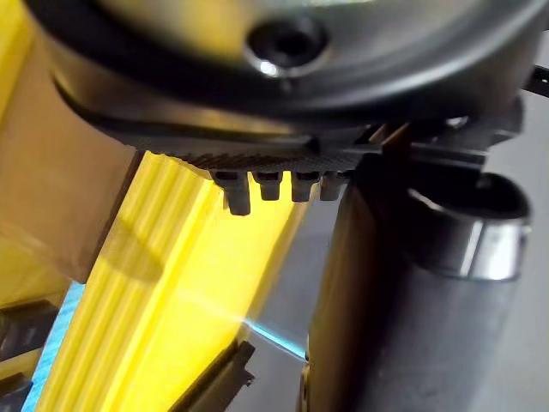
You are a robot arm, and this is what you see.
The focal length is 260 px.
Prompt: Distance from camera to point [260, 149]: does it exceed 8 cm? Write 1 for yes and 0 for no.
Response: 0

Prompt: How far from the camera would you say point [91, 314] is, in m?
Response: 0.154 m

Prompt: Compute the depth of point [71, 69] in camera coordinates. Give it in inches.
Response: 1.7 in

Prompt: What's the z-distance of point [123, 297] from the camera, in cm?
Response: 15.1 cm

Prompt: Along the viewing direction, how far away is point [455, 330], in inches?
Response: 1.8 in

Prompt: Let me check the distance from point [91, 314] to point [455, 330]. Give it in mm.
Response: 188 mm

